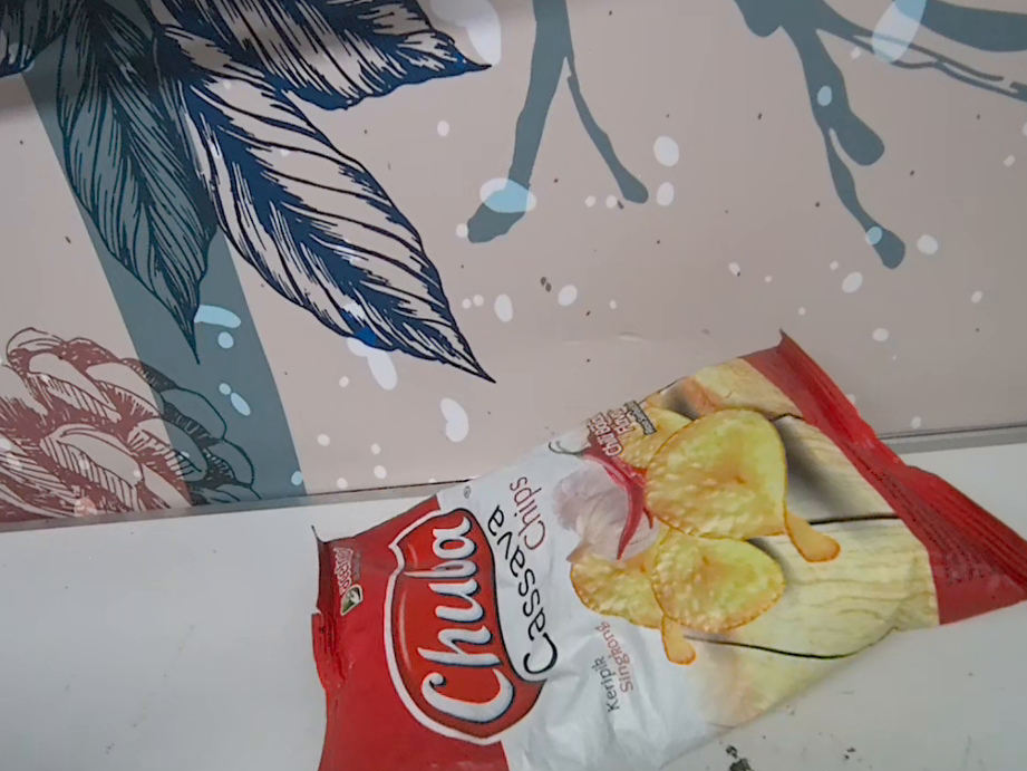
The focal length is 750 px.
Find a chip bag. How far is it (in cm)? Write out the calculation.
Location: (607, 599)
Edges: (554, 439), (693, 746)
Size in pixels = √((693 - 554)² + (746 - 439)²) = 337 px
Actual size ≈ 14.6 cm
Depth = focal length · actual size / size in pixels = 750 · 14.6 / 337 = 32.5 cm
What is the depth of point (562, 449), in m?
0.364
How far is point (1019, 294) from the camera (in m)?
0.413
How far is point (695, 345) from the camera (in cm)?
45.0
